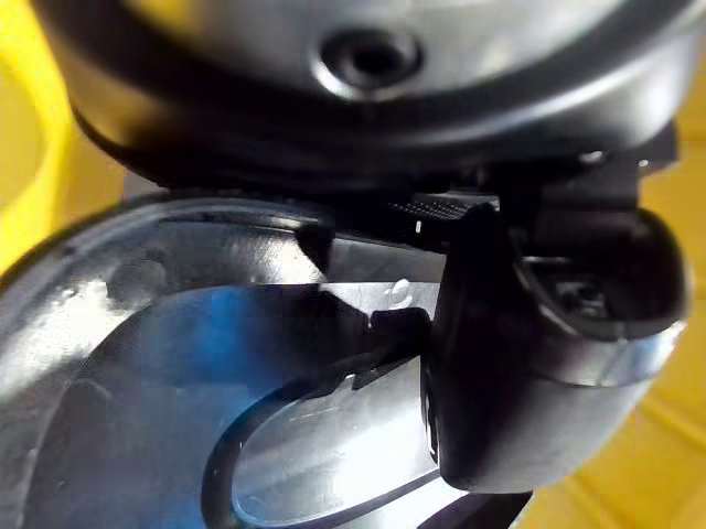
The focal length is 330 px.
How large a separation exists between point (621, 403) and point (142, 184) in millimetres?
108

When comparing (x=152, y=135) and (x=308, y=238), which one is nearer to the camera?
(x=152, y=135)

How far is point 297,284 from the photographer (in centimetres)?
8.1

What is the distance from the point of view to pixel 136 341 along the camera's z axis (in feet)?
0.225

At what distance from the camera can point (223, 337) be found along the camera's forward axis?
3.11 inches

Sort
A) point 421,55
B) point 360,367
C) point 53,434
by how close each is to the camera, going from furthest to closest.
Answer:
point 360,367 → point 53,434 → point 421,55

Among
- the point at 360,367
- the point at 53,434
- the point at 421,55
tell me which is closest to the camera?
the point at 421,55

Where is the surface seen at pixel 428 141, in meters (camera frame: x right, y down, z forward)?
(0.009, -0.021, 0.048)

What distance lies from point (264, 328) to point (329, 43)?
6.2 centimetres

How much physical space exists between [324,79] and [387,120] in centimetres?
1.0

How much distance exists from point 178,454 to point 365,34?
0.099 meters

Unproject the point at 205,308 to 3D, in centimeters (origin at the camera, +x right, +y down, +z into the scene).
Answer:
(-3.6, 0.6, 7.4)

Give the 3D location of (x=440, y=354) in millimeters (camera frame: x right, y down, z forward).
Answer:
(16, 16, 75)

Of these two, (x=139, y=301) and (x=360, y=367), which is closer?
(x=139, y=301)

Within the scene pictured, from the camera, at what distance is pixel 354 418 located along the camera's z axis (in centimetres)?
11.1

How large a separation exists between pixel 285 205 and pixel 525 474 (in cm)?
7.5

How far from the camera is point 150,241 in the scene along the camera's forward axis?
0.061 m

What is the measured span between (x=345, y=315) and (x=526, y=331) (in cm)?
5.1

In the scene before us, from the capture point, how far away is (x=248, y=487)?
0.100 metres

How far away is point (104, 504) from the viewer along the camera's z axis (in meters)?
0.077

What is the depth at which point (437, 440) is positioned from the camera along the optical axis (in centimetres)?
8.2

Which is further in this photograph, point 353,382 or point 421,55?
point 353,382

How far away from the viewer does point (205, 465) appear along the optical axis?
89mm
